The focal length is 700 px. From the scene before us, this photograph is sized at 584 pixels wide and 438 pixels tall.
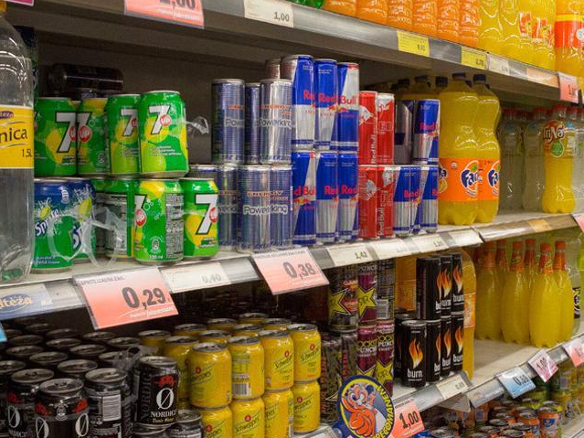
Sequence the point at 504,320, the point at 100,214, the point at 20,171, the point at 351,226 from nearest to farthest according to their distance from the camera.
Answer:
the point at 20,171 < the point at 100,214 < the point at 351,226 < the point at 504,320

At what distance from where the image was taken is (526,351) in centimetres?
262

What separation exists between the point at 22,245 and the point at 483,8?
5.68 feet

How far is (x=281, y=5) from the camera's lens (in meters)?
1.44

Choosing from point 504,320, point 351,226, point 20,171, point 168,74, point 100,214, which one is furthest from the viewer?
point 504,320

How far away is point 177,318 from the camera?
206cm

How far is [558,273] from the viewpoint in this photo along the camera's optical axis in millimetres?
2759

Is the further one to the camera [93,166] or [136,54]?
[136,54]

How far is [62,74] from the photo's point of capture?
1608 mm

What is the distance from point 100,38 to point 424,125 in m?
0.90

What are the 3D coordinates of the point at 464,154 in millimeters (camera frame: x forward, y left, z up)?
(2261, -562, 208)

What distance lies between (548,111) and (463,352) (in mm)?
1197

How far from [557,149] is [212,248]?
1856 mm

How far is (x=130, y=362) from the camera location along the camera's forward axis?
145 centimetres

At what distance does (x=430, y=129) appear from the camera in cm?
202

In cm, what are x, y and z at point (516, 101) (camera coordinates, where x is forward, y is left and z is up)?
(338, -110, 57)

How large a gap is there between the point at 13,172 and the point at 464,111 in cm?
151

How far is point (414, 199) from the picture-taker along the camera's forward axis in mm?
1918

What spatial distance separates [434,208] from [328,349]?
1.84 feet

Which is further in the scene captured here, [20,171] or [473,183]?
[473,183]

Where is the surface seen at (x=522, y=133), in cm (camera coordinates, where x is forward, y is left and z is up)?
(303, -101, 38)

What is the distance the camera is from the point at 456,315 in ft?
6.88

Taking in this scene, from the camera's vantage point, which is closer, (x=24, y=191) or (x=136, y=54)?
(x=24, y=191)
